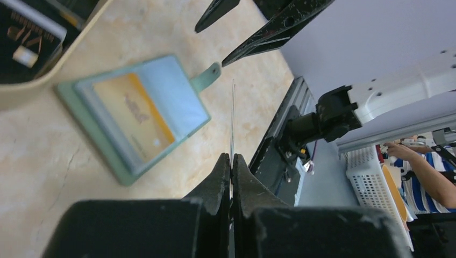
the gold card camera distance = 22.7 cm
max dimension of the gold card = 8.6 cm
